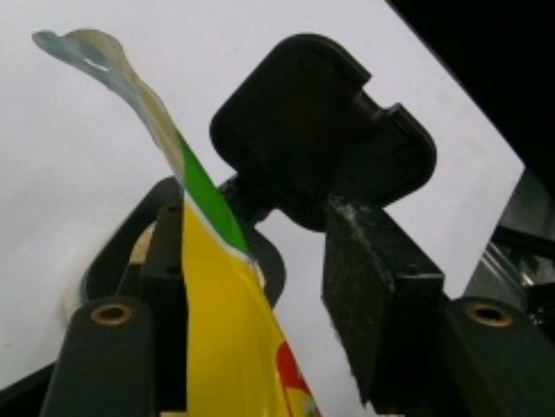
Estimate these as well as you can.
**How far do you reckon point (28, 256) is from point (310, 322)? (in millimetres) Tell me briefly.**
Roughly 179 mm.

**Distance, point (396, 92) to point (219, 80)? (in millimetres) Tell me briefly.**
Around 166 mm, point to point.

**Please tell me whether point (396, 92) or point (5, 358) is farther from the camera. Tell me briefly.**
Point (396, 92) is the more distant one.

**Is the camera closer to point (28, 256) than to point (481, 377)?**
Nope

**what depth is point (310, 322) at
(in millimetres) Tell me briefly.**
325 mm, roughly.

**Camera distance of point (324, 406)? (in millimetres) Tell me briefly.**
Approximately 312 mm.

